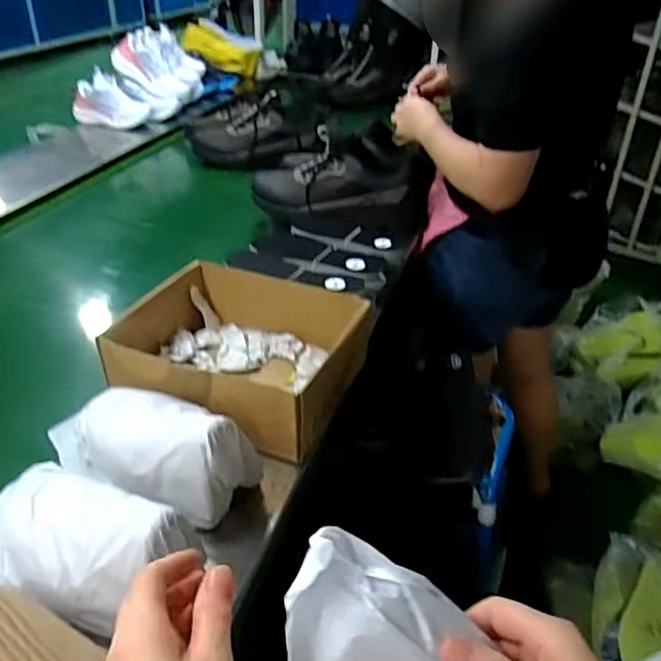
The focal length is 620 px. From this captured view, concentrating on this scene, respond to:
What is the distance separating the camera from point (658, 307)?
180.9 cm

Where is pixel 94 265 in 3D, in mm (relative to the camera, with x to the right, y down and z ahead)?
(-436, -121, 1140)

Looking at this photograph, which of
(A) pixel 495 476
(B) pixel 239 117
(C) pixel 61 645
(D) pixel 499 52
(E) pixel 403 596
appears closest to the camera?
(E) pixel 403 596

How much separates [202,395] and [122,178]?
124.9 centimetres

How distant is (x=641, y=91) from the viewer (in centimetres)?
209.7

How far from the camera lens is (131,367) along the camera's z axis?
685 millimetres

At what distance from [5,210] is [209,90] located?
0.84 m

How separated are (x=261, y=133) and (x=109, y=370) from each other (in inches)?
36.40

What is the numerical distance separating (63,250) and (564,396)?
123.9cm

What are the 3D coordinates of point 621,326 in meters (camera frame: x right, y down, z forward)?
(0.813, -0.011, 1.723)

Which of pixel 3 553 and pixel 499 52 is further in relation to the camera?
pixel 499 52

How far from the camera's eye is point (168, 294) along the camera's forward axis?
80.7cm

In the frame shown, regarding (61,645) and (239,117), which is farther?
(239,117)

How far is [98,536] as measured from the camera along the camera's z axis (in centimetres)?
50.0

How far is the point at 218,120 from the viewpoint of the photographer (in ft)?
5.20

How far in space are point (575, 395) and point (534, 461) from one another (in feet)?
0.93

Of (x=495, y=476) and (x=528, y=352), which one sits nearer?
(x=495, y=476)

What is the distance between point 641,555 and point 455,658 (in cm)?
109.8

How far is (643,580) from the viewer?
1179 millimetres

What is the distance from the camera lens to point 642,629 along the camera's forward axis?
111.5 cm

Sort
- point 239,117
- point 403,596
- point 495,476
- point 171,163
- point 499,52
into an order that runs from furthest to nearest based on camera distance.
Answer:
1. point 171,163
2. point 239,117
3. point 495,476
4. point 499,52
5. point 403,596

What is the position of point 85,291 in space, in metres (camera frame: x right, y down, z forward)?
(-0.419, -0.067, 1.057)

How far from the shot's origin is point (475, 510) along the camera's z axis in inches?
39.43
